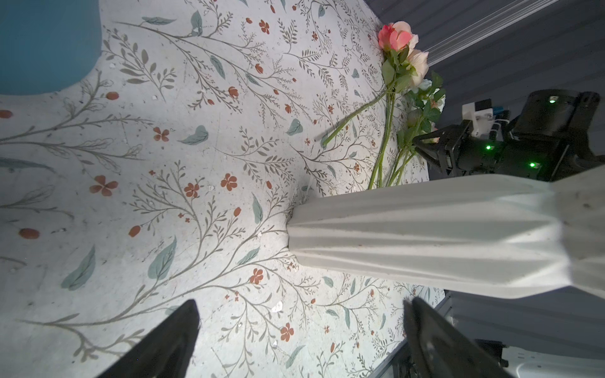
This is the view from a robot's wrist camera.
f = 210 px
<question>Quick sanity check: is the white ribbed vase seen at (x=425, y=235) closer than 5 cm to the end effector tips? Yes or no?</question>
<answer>no</answer>
